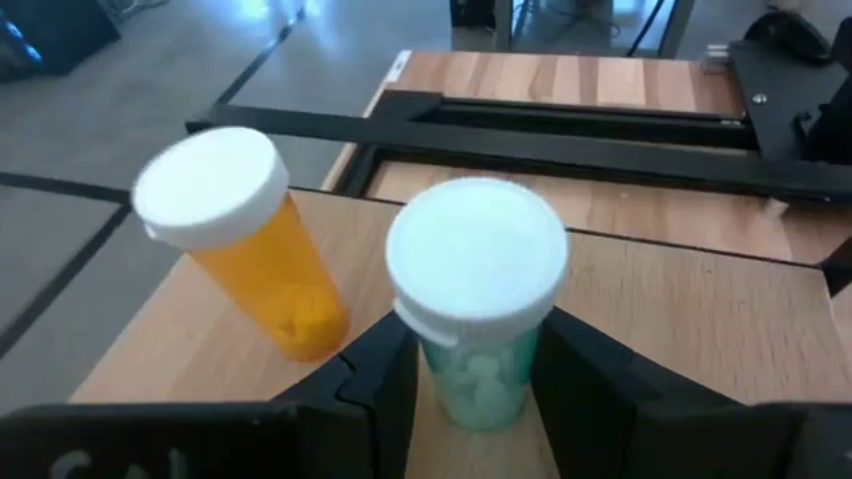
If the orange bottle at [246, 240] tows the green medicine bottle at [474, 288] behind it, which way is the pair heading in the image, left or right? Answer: Left.
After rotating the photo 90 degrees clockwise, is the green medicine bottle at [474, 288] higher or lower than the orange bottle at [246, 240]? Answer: Lower.
